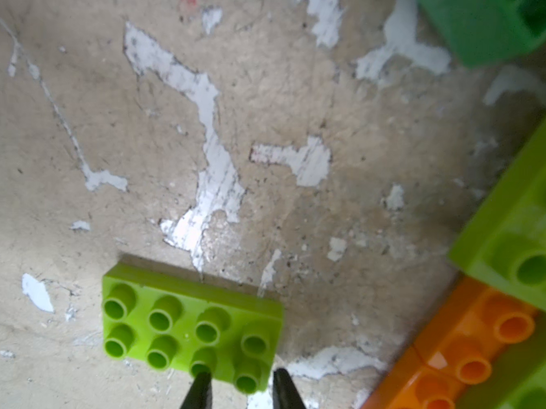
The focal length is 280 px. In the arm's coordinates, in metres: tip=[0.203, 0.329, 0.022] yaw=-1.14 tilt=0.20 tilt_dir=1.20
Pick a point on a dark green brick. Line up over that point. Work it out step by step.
Dark green brick: at (486, 25)
Where the gripper would land: (241, 386)
Error right in the picture ~ 0.047 m
Error up in the picture ~ 0.096 m
Picture right, in the arm's axes = (cos(yaw), sin(yaw)) = (cos(-1.14), sin(-1.14)) = (0.418, -0.909)
Picture up, in the arm's axes = (-sin(yaw), cos(yaw)) = (0.909, 0.418)
Move = error right * picture right + error up * picture up = 0.047 * (0.418, -0.909) + 0.096 * (0.909, 0.418) = (0.107, -0.003) m
Goal = tip + move = (0.203, 0.329) + (0.107, -0.003) = (0.310, 0.326) m
Length of the move = sqrt(0.107**2 + (-0.003)**2) = 0.107 m
Lined up already (within 0.02 m)? 0.107 >= 0.02, so no
